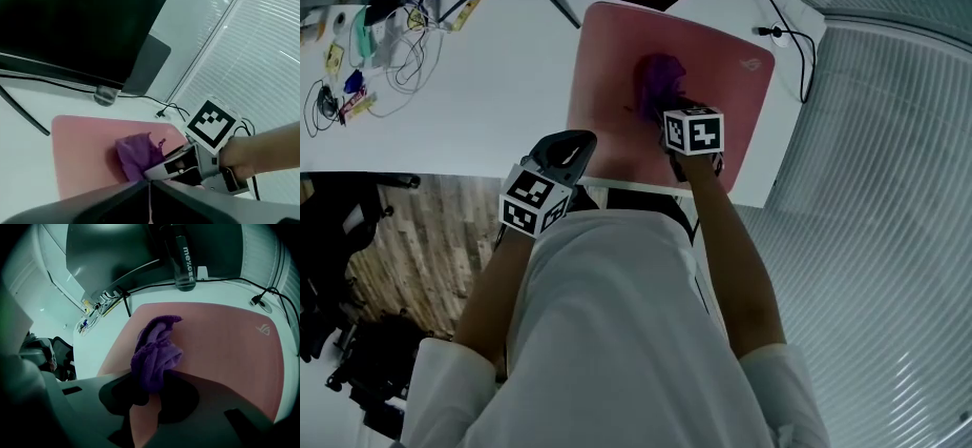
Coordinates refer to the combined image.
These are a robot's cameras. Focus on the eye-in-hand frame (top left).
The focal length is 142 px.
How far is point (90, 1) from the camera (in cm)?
19.6
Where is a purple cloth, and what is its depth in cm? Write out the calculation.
Location: (135, 154)
Edge pixels: (119, 162), (162, 148)
Size in the image = √((162 - 119)² + (162 - 148)²) = 45 px
Actual size ≈ 8.9 cm
Distance = focal length × actual size / size in the image = 142 × 8.9 / 45 = 28.1 cm
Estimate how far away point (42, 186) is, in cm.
16.8
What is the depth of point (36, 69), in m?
0.214
